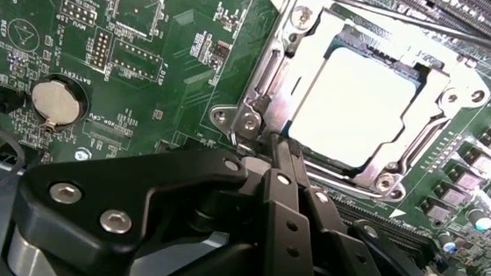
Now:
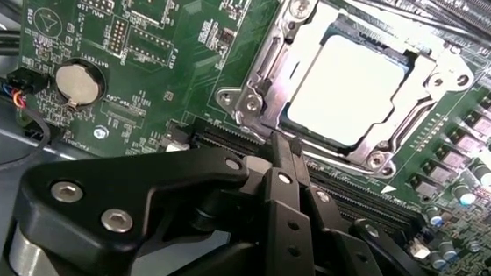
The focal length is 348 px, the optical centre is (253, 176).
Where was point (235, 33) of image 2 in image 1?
[230, 46]
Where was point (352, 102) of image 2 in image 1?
[359, 120]
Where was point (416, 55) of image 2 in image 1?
[428, 69]
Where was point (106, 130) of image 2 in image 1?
[89, 152]
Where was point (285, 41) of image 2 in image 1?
[285, 54]
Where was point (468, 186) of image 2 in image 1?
[483, 209]
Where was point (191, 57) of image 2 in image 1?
[182, 72]
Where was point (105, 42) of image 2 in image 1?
[87, 56]
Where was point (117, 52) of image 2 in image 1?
[101, 67]
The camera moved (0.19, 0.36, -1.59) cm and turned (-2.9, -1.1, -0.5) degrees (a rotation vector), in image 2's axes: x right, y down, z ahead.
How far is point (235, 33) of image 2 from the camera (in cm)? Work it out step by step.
In image 1: (230, 46)
Lens distortion: small
With the camera's turn undone = (230, 46) rotated by (2.9, 1.1, 0.5) degrees = (238, 26)
Parallax in y = 26 - 33 = -7 px, too small to triangulate
Depth by eye ≈ 15.1 cm
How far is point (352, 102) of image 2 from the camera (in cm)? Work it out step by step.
In image 1: (359, 120)
Lens distortion: small
With the camera's turn undone = (359, 120) rotated by (2.9, 1.1, 0.5) degrees = (368, 102)
Parallax in x = 368 - 352 = 16 px
Pixels from centre = 368 - 253 = 115 px
Depth = (focal length * move right - pixels from centre * move ahead) / parallax = (348 * 0.19 - 115 * (-1.59)) / 16 = (66.12 - (-182.85)) / 16 = 248.97 / 16 = 15.6 cm
